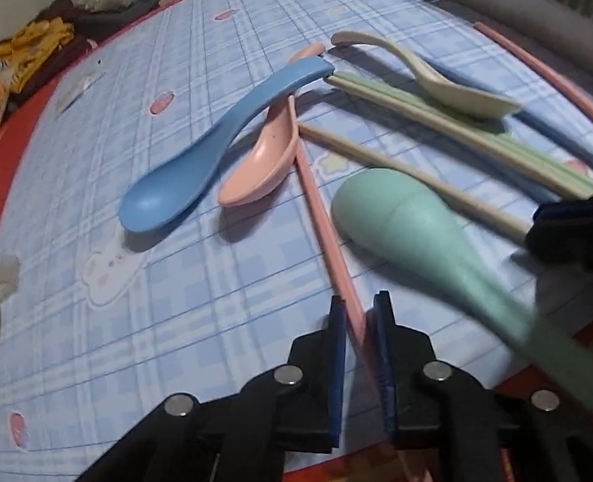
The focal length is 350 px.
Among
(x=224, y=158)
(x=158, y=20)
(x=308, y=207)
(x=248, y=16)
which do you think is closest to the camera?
(x=308, y=207)

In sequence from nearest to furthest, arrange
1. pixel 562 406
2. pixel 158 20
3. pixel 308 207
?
pixel 562 406
pixel 308 207
pixel 158 20

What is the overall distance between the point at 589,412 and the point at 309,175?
0.528ft

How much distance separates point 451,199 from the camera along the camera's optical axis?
14.0cm

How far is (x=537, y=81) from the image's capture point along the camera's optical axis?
16.0 centimetres

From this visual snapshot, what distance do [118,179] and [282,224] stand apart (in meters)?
0.14

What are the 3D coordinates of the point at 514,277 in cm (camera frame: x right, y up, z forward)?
(8.3, -1.5, 11.6)

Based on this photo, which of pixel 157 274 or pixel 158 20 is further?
pixel 158 20

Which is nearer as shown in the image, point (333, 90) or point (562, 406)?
point (562, 406)

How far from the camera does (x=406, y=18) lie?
0.750ft

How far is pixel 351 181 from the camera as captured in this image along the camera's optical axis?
0.476ft

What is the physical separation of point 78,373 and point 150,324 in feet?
0.20

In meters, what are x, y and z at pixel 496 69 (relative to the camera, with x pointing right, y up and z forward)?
(0.122, 0.108, 0.174)

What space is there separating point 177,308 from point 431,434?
0.13m

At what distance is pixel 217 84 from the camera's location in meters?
0.25

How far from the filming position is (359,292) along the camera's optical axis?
0.14 meters

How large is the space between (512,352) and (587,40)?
0.20 meters

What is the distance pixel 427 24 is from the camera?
21.7 centimetres

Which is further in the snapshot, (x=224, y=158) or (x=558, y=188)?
(x=224, y=158)

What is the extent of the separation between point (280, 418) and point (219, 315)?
0.08 m

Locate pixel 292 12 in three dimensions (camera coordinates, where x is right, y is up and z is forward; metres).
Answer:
(-0.013, 0.217, 0.285)

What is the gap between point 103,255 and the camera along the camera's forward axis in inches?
7.60

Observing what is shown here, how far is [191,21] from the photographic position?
359mm
